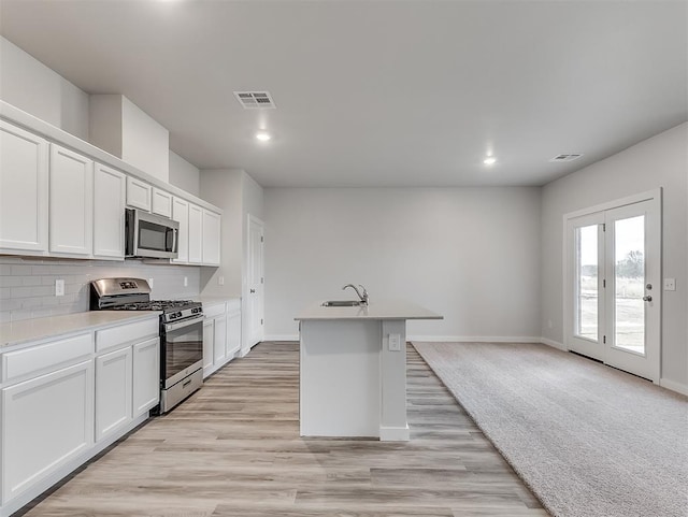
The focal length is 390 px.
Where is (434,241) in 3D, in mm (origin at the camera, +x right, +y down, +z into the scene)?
(1570, -297, 6762)

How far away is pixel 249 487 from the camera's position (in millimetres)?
2250

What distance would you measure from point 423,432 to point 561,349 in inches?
161

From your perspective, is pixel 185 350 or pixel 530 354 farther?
pixel 530 354

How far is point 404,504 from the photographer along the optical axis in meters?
2.09

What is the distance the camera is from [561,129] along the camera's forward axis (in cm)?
401

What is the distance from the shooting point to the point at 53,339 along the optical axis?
2137mm

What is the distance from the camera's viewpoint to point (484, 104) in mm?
3400

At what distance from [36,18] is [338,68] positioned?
1.82 meters

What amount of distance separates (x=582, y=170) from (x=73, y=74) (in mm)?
6041

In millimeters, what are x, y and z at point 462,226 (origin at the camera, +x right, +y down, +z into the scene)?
(2048, -556, 6746)

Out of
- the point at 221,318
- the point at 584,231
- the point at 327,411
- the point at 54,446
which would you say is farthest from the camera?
the point at 584,231

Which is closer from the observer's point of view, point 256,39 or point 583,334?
point 256,39

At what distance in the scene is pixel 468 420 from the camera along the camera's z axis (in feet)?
10.6

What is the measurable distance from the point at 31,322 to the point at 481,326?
6.10 metres

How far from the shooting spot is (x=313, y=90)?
3143 millimetres

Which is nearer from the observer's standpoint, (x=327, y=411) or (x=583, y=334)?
(x=327, y=411)

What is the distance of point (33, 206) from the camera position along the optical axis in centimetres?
232

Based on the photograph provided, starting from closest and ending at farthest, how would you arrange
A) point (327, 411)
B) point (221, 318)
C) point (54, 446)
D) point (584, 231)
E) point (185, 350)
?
point (54, 446), point (327, 411), point (185, 350), point (221, 318), point (584, 231)

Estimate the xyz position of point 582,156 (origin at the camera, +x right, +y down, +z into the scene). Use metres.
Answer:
(3.03, -1.30, 4.98)

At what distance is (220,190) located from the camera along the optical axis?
18.4 ft

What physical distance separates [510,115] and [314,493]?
137 inches

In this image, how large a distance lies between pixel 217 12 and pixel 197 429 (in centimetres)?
288
